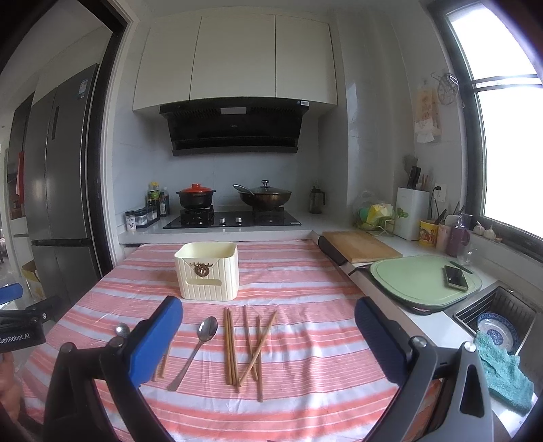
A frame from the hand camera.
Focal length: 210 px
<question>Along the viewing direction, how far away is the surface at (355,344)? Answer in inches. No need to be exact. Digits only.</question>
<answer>14</answer>
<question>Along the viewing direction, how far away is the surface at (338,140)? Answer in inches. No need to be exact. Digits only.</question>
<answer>43</answer>
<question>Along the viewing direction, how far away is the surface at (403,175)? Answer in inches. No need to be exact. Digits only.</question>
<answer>35</answer>
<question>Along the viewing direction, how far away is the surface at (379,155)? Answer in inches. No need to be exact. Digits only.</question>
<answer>38</answer>
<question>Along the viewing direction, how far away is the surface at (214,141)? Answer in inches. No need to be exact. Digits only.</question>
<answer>49</answer>
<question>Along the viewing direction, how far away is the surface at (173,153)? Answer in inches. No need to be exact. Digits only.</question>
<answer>50</answer>
